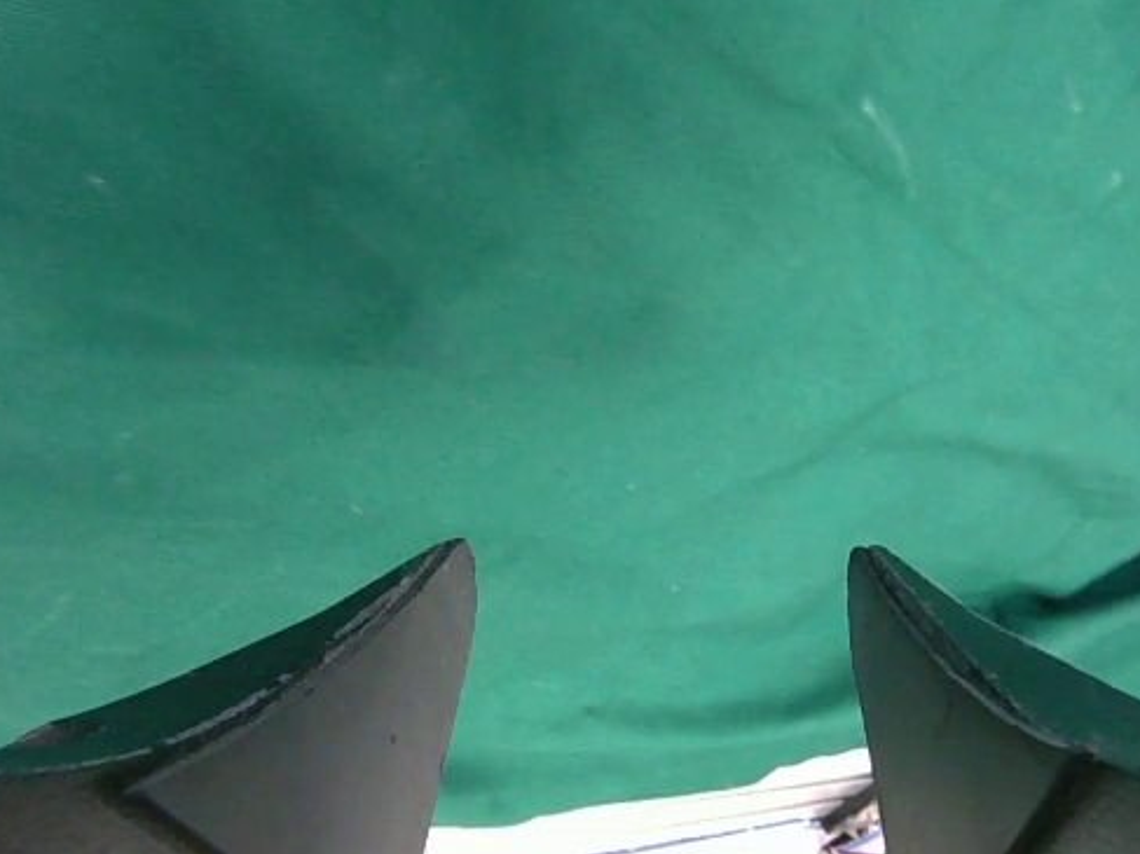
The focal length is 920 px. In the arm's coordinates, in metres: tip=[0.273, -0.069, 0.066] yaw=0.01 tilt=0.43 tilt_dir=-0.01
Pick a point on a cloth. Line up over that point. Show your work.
Cloth: at (670, 244)
Spot straight below the gripper: (562, 356)
Gap right in the image ~ 0.023 m
Gap up in the image ~ 0.020 m
Image right, in the arm's axes = (cos(yaw), sin(yaw)) = (cos(0.01), sin(0.01)) = (1.000, 0.010)
Image up, in the arm's axes = (-sin(yaw), cos(yaw)) = (-0.010, 1.000)
Move = gap right * image right + gap up * image up = 0.023 * (1.000, 0.010) + 0.020 * (-0.010, 1.000) = (0.023, 0.020) m
New position = tip + move = (0.273, -0.069) + (0.023, 0.020) = (0.296, -0.049) m
Length of the move = sqrt(0.023**2 + 0.020**2) = 0.030 m
Lined up before the move (within 0.02 m)? 0.030 >= 0.02, so no
